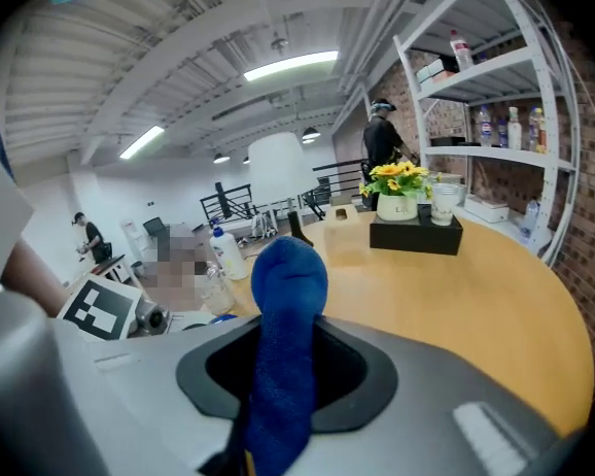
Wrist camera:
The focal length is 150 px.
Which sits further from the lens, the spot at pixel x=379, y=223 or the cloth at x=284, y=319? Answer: the spot at pixel x=379, y=223
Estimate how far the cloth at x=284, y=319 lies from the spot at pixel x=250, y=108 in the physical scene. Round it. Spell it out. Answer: one hundred sixty-six inches
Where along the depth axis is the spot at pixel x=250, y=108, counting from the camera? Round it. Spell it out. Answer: one hundred thirteen inches
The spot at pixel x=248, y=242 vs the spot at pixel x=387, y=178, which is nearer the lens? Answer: the spot at pixel x=387, y=178
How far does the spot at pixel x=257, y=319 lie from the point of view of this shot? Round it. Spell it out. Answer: four inches
